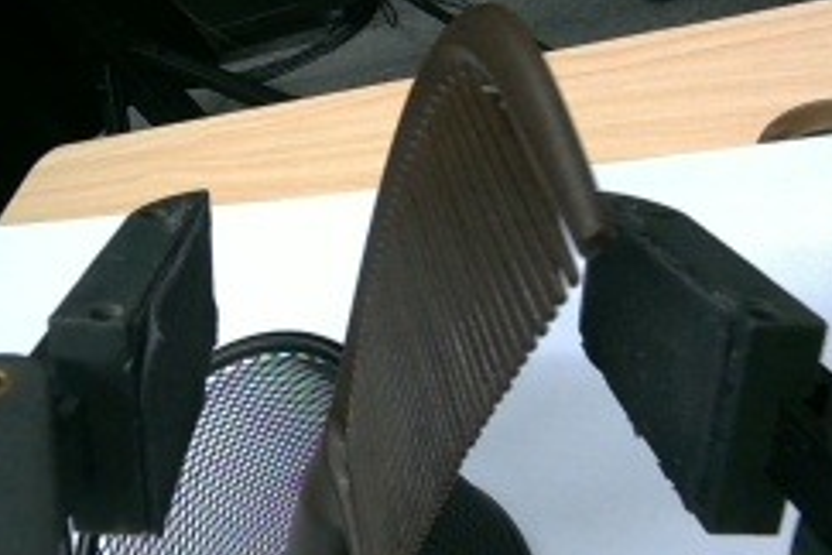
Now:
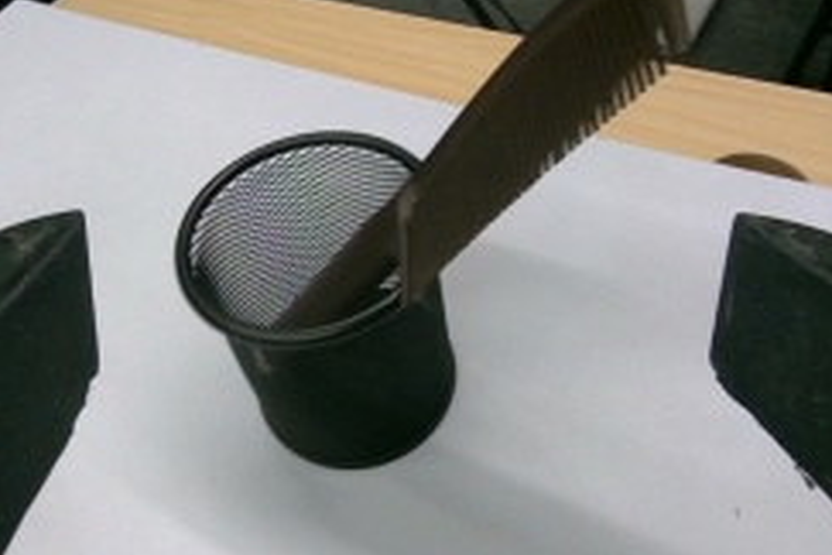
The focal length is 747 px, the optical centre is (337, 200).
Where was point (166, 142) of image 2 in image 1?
hidden
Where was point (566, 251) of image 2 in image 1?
hidden
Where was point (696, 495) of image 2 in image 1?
out of view
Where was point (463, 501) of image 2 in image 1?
out of view
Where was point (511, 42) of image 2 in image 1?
hidden
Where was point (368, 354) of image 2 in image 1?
out of view
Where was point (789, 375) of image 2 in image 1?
on the gripper
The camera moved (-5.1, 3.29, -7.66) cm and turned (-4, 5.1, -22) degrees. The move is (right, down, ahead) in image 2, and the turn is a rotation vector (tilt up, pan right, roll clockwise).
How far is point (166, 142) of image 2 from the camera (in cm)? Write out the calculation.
Match in image 1: hidden, so can't triangulate
Estimated depth ≈ 44.4 cm
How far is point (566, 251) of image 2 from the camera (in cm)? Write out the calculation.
Match in image 1: hidden, so can't triangulate
Estimated depth ≈ 33.8 cm
